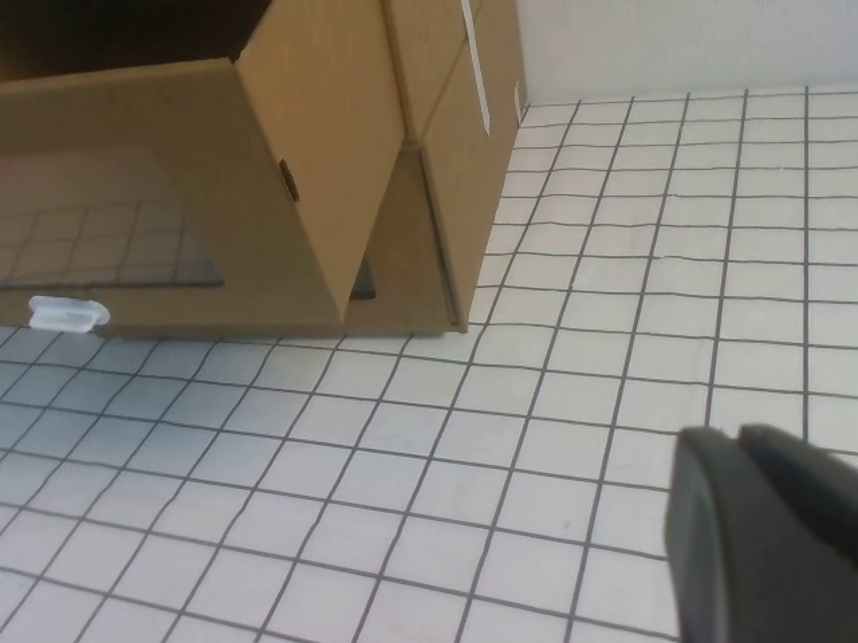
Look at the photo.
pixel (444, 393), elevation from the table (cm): 0
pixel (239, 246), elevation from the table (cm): 17
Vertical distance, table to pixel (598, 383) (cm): 0
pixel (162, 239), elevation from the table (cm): 17
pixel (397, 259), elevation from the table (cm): 7
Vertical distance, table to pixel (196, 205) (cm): 19
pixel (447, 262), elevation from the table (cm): 6
